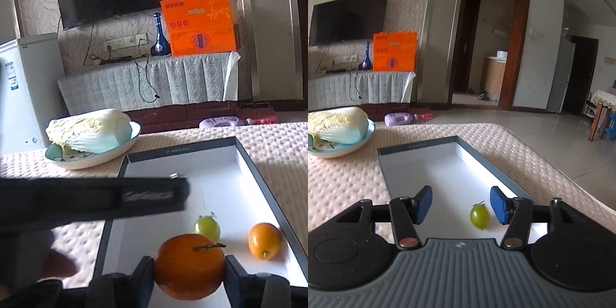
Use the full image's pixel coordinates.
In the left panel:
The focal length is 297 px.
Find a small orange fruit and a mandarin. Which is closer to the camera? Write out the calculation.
Small orange fruit: pixel (265, 240), depth ≈ 25.8 cm
Mandarin: pixel (189, 267), depth ≈ 12.4 cm
Depths: 12.4 < 25.8
Closer: mandarin
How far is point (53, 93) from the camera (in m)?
1.92
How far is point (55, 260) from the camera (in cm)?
16.1
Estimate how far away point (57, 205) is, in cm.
11.7
